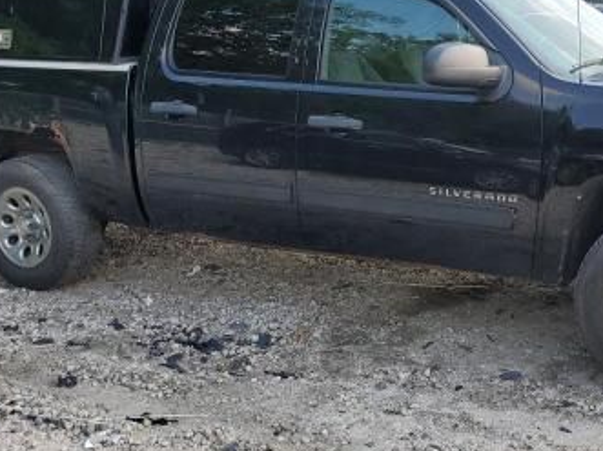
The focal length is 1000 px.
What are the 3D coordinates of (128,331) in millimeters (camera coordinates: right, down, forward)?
(-918, 568, 5501)

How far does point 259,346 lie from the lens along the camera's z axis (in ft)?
17.0

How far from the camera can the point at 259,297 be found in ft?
19.6

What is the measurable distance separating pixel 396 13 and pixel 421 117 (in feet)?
1.88

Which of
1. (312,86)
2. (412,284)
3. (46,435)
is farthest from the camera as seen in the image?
(412,284)

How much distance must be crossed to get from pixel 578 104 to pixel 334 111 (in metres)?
1.22

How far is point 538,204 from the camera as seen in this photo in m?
4.38

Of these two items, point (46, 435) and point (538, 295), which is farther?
point (538, 295)

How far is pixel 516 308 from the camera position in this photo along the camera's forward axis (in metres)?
5.57

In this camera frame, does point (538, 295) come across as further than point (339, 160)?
Yes

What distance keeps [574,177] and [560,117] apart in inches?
10.7

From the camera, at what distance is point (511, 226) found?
4466 millimetres

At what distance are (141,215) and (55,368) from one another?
1102mm

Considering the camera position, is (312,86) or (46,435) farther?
(312,86)

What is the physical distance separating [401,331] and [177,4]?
2.16m

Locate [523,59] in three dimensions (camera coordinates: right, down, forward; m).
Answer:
(1.00, -0.75, 4.40)

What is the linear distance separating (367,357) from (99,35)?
238 centimetres

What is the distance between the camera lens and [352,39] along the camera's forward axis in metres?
4.91

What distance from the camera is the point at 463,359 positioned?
4878mm

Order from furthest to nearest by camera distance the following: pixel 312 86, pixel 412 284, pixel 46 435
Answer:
pixel 412 284, pixel 312 86, pixel 46 435

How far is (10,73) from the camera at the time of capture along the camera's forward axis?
6.08 meters

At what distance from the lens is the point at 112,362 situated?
5.03m

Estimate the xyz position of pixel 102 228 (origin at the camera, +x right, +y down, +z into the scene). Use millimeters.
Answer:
(-1190, 13, 6195)
